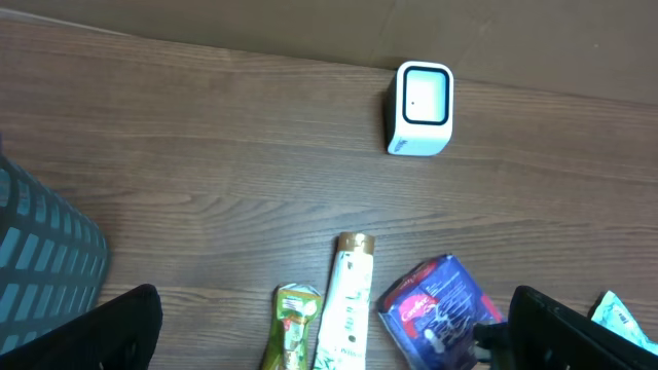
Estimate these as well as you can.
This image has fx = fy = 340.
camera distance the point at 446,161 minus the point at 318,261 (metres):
0.087
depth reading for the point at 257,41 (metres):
0.547
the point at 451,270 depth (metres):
0.430
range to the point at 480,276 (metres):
0.499
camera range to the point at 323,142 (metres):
0.526
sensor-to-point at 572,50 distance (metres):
0.542
